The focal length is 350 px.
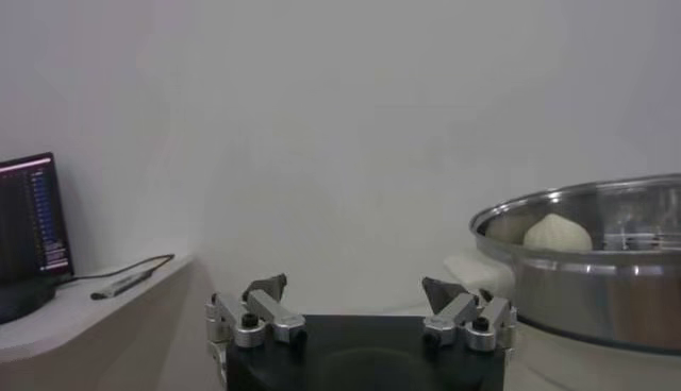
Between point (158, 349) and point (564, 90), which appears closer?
point (564, 90)

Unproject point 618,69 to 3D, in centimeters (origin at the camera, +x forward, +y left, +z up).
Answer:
(62.9, -50.2, 23.1)

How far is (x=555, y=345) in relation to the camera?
28.3cm

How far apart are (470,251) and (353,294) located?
372 millimetres

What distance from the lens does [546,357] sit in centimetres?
29.6

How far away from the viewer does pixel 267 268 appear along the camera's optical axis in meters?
0.699

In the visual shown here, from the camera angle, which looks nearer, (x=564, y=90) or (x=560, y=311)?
(x=560, y=311)

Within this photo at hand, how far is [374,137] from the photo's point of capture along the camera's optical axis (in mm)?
663

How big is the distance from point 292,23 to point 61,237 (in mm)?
604

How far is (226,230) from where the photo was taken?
2.274ft

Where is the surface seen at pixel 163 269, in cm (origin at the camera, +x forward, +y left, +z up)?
(58.3, 29.9, -12.1)

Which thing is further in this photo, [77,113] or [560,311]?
[77,113]

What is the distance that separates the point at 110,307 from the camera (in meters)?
0.455

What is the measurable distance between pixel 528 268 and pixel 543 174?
1.456ft

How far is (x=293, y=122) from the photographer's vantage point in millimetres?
665

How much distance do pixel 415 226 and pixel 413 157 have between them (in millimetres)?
133

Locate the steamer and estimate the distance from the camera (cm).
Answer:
(596, 276), 24.9 cm

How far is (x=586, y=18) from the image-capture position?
2.042 ft
